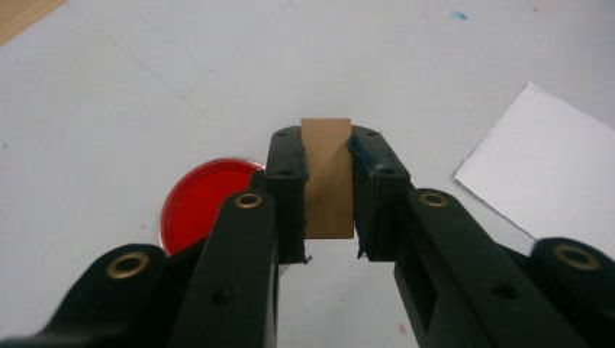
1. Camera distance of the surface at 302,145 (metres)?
~0.102 metres
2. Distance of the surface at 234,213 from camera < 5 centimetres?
no
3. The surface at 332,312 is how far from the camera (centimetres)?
~17.9 centimetres
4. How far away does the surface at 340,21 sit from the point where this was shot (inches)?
~9.9 inches
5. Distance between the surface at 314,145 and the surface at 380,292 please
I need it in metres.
~0.116 metres
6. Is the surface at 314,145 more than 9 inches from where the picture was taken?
no
